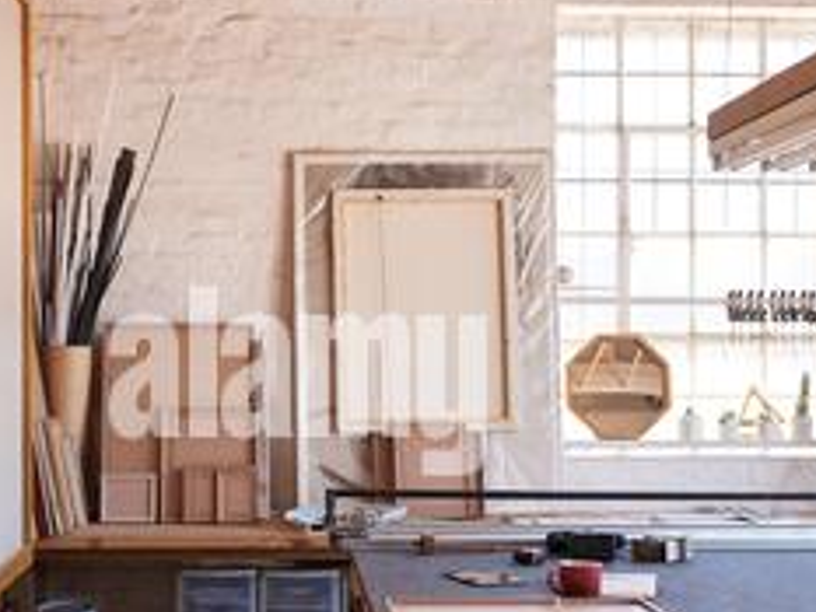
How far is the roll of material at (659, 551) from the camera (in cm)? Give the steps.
Edge pixels: (628, 549), (688, 550)
Real size ~ 14.1 cm
Size in pixels = sqrt((688 - 628)**2 + (550 - 549)**2) = 60 px
Focal length ~ 1230 px
Distance from the camera = focal length * real size / size in pixels = 1230 * 14.1 / 60 = 289.1 cm
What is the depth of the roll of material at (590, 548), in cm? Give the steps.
Edge pixels: (545, 545), (624, 547)
Real size ~ 19.0 cm
Size in pixels = sqrt((624 - 545)**2 + (547 - 545)**2) = 79 px
Distance from the camera = focal length * real size / size in pixels = 1230 * 19.0 / 79 = 295.8 cm
